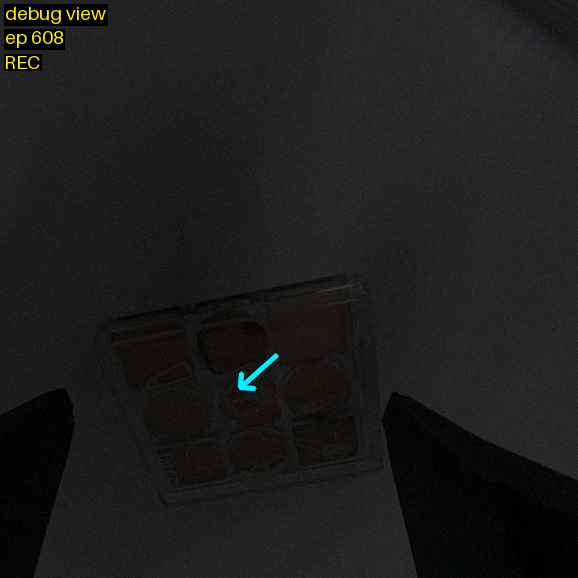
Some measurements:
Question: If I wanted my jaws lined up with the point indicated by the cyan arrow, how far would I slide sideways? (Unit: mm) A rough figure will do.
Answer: Right: 4 mm.

